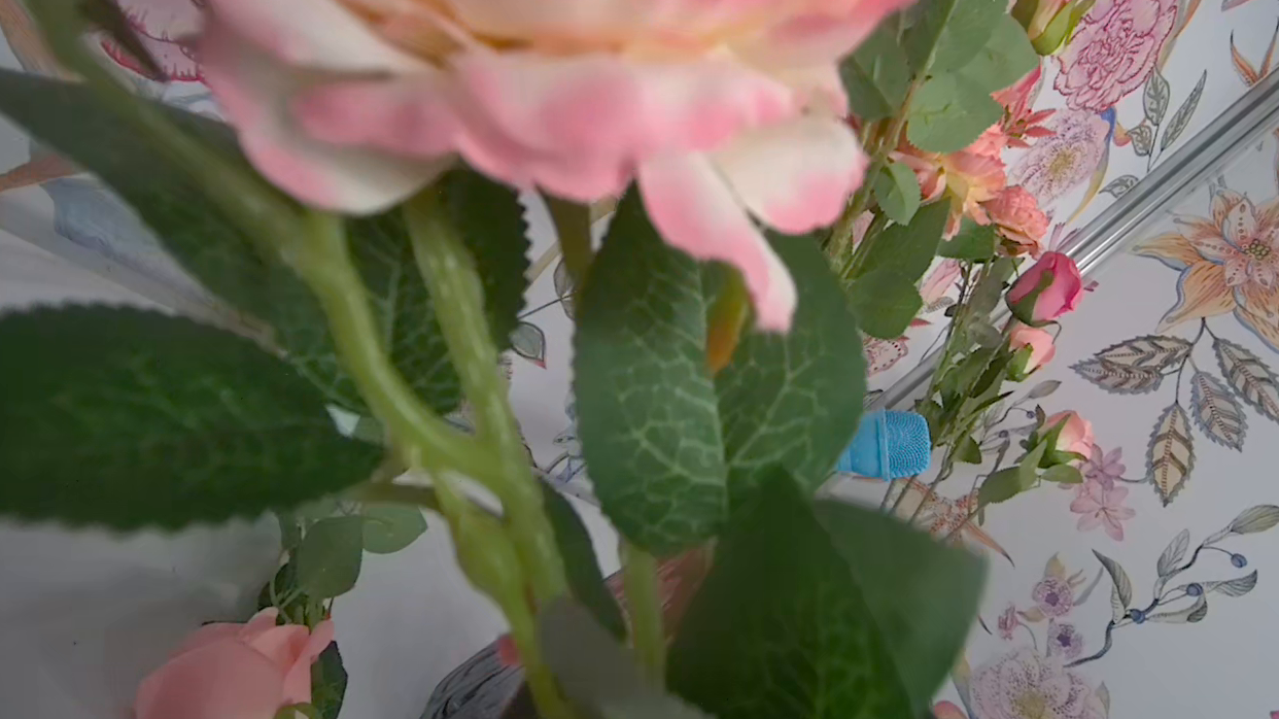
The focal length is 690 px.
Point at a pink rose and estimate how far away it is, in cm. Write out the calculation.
Pixel: (212, 697)
Opposite edges: (186, 639), (280, 710)
Apparent span = √((280 − 186)² + (710 − 639)²) = 118 px
Real span ≈ 3.9 cm
Depth = focal length × real span / apparent span = 690 × 3.9 / 118 = 22.8 cm
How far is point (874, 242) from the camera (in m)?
0.306
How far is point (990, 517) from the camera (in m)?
0.794
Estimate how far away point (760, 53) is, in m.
0.062
